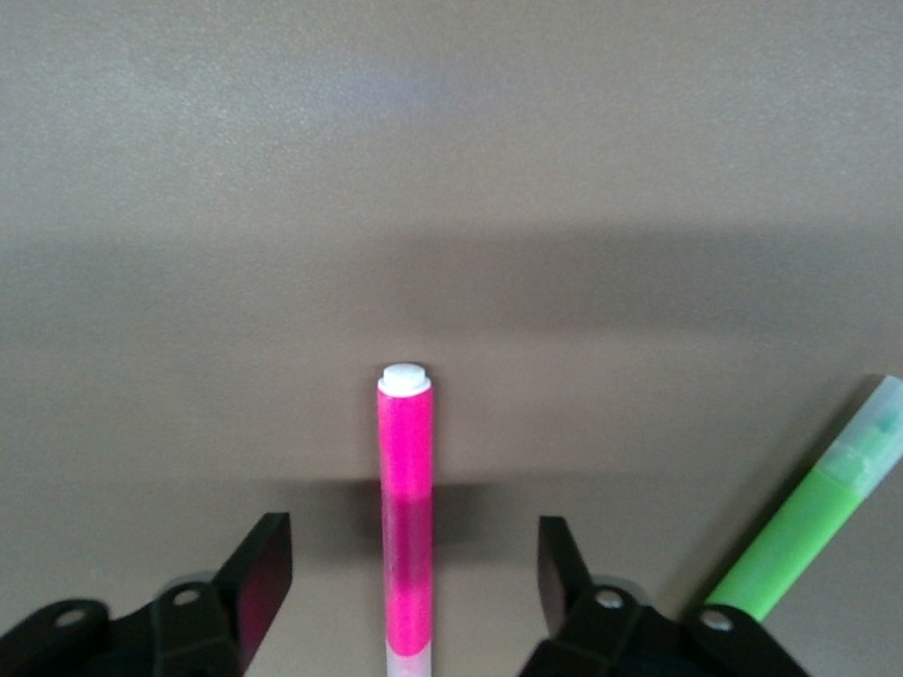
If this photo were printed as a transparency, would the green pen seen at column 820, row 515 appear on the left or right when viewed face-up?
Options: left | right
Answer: right
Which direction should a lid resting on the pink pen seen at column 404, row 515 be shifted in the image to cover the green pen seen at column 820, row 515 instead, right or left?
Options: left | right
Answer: right
